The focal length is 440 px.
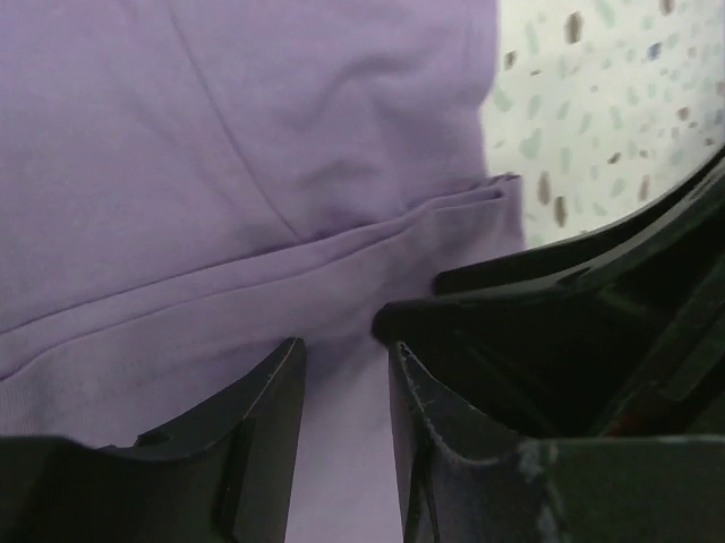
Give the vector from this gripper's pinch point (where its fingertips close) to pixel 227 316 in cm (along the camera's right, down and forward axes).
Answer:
(-4.0, -1.1, 0.0)

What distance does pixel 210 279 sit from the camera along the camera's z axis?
0.147 m

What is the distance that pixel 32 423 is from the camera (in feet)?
0.401

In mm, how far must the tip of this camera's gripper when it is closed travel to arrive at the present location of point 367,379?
45

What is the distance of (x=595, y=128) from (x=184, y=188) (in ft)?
0.883

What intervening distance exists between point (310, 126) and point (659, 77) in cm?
31.5

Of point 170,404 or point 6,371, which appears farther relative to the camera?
point 170,404

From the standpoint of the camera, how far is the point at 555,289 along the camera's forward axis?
110 mm

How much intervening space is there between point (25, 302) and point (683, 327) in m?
0.167

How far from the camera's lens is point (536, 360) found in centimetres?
12.1

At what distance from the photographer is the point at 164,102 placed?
145mm

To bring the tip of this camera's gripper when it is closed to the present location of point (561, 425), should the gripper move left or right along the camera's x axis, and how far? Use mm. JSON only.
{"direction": "right", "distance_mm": 61}

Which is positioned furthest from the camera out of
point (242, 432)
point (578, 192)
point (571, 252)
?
point (578, 192)

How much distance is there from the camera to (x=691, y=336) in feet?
0.285

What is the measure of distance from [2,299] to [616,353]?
0.544 feet

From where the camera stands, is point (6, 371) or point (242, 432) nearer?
point (242, 432)

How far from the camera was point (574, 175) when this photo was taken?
11.32 inches

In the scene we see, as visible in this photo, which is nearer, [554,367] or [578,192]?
[554,367]

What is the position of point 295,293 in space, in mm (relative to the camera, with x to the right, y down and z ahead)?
(-27, 7, 160)

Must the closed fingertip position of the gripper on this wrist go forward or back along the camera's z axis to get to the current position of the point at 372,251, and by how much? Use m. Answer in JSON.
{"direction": "forward", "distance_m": 0.028}

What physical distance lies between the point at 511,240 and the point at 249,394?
173 mm

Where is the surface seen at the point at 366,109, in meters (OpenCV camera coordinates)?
(-0.001, -0.070, 0.185)

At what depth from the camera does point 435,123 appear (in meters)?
0.206

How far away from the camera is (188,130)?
15.1 cm

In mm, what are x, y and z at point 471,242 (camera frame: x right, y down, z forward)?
(48, -15, 210)

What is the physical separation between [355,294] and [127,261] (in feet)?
0.263

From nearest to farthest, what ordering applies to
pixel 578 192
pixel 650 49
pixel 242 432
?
pixel 242 432, pixel 578 192, pixel 650 49
